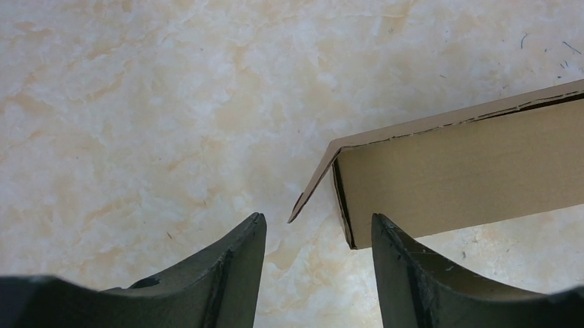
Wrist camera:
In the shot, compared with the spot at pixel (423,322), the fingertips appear higher.
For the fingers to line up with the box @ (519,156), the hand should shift 0.116 m right.
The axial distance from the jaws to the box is 0.049 m.
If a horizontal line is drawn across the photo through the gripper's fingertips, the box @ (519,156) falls above it.
